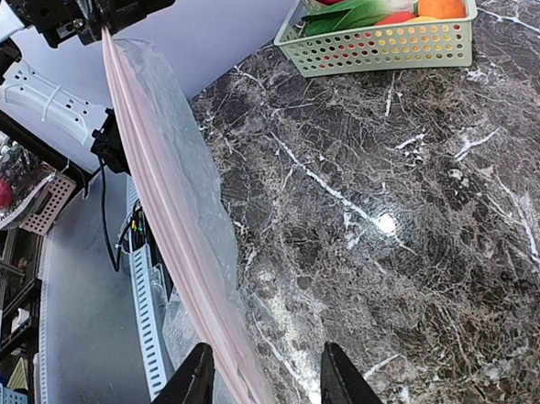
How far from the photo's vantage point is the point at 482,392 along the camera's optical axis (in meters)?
0.189

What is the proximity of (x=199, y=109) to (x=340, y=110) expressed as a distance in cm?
31.5

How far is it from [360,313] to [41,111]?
52.1cm

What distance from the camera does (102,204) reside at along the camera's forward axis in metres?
0.633

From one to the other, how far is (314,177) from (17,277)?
362.8 centimetres

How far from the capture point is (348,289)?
29.8 cm

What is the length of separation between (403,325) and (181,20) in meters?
0.656

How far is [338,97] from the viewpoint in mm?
431

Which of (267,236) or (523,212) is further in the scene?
(267,236)

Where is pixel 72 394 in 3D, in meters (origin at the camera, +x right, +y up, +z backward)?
(-0.349, -0.344, -0.410)

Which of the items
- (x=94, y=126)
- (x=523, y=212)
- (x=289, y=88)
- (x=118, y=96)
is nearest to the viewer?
(x=118, y=96)

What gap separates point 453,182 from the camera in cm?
29.1

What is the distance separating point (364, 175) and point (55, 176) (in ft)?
2.438

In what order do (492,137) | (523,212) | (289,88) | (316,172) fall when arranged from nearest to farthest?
(523,212) → (492,137) → (316,172) → (289,88)

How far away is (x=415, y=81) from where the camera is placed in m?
0.374

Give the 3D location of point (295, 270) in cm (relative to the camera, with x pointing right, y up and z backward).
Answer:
(2.8, -7.5, -33.8)

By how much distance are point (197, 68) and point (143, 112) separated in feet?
2.000

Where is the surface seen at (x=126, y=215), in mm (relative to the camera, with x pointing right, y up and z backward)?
(-275, -27, -559)

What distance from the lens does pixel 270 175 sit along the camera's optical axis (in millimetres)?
424

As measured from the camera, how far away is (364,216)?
328 mm

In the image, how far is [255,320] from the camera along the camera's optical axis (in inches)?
13.04

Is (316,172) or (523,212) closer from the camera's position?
(523,212)

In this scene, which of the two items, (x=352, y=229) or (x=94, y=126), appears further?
(x=94, y=126)
